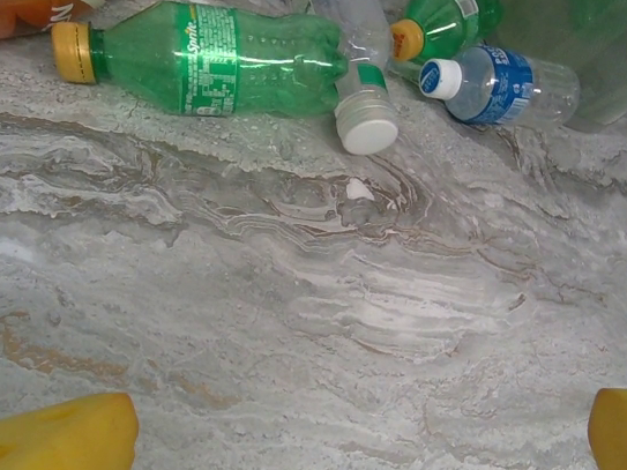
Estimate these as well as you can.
Pulling the small green bottle at column 191, row 58 to centre it in the picture: is the leading edge its right or left side?
right
If the photo is rotated 180 degrees, on which side of the blue-labelled bottle at column 489, row 84 does the brown bottle at column 21, row 0 appear, left or right?
right
Coming at the blue-labelled bottle at column 489, row 84 from the side opposite the brown bottle at column 21, row 0: is that the right or left in the camera image?
right
Judging sizes from this photo as if everything were the same distance away, would you underestimate or overestimate the size of the blue-labelled bottle at column 489, row 84 relative to the brown bottle at column 21, row 0?
underestimate
If this photo were printed and then turned round through a full circle, which side would the small green bottle at column 191, row 58 be on, left or right?
left
